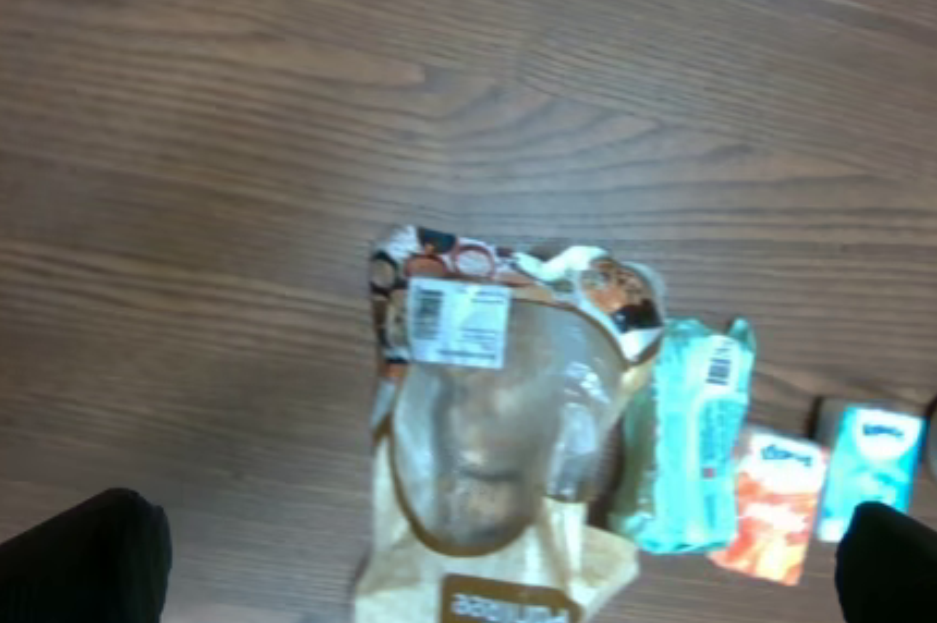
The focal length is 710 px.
- Please tell me how long the teal tissue pack at 676,497 is. A rough figure will do.
- 0.12 m
- If I'm looking through this camera, how far away is the white barcode label at 458,312? A rough figure will do.
- 0.33 m
- How wide should I open the fingers to get around the teal tissue pack at 676,497? A rough figure will do.
- 0.06 m
- the white barcode label at 458,312, width
A rough figure will do.
- 0.05 m
- What is the true 3D distance from the white barcode label at 458,312 to the teal tissue pack at 676,497? A rough figure will do.
- 0.14 m
